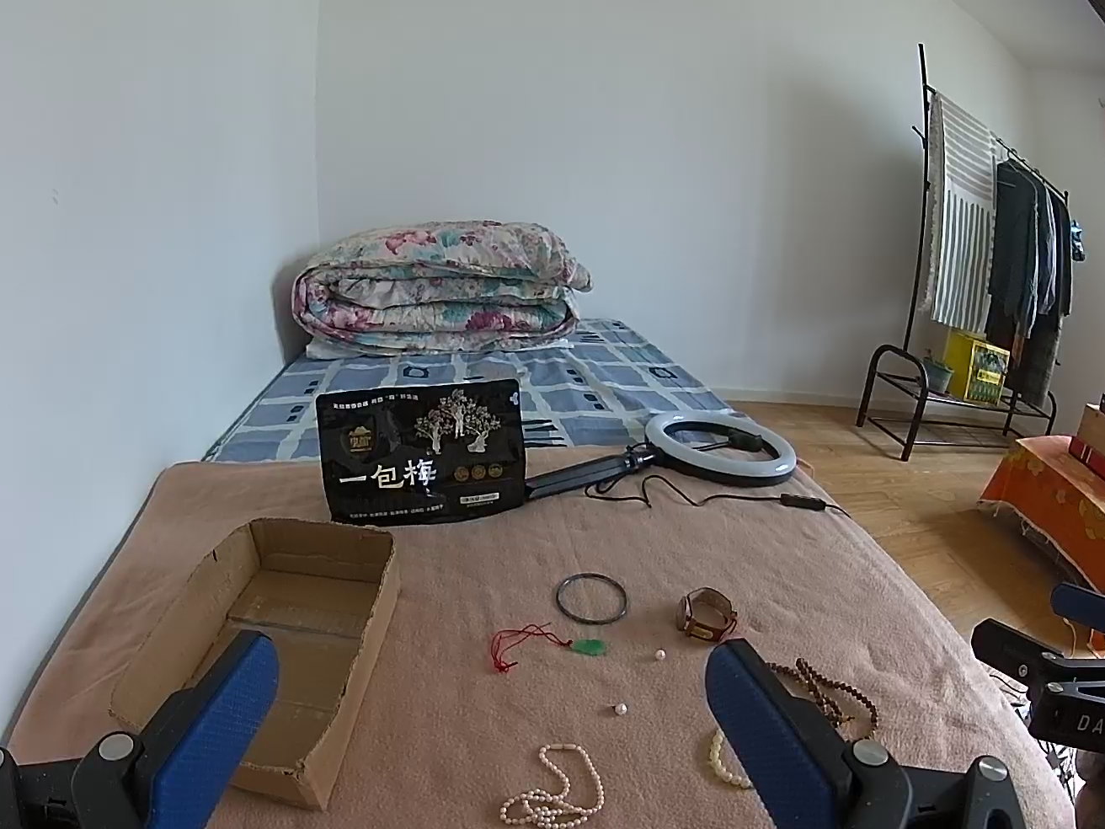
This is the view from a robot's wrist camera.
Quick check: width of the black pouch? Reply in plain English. The breadth of the black pouch is about 15.4 centimetres.
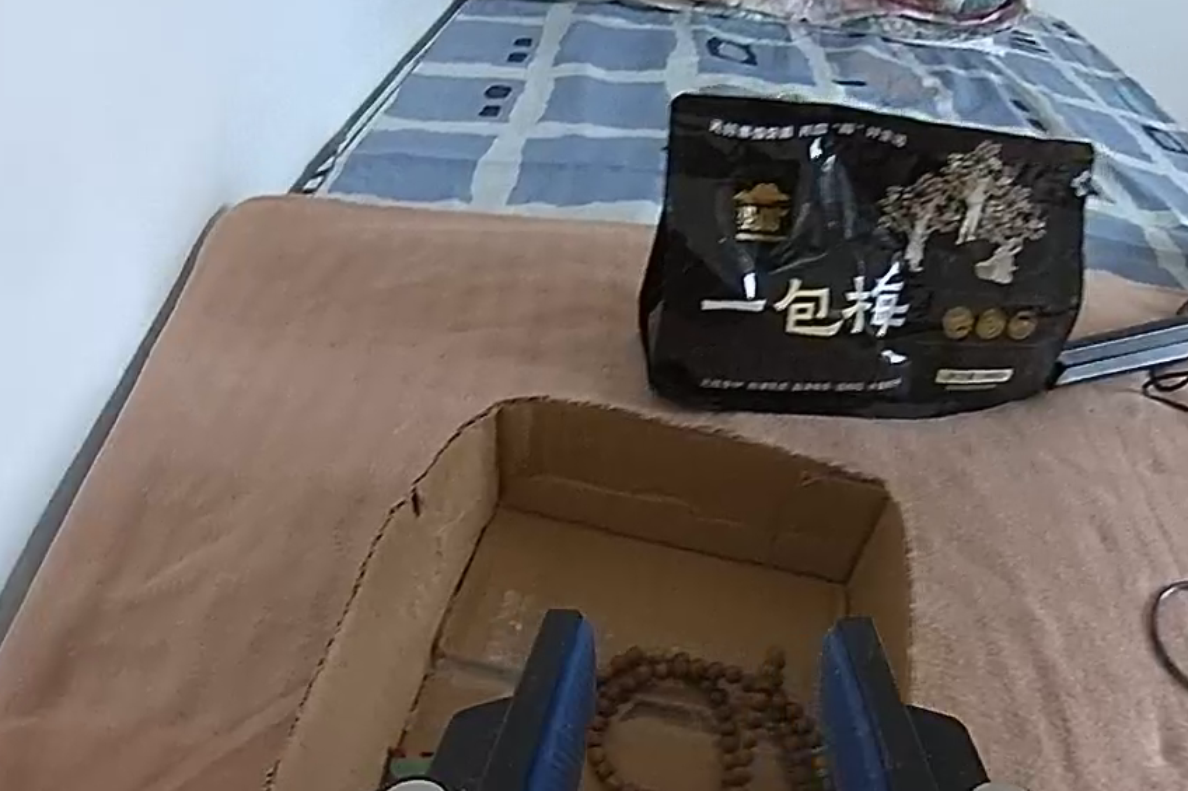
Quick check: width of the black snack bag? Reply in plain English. The breadth of the black snack bag is about 15.6 centimetres.
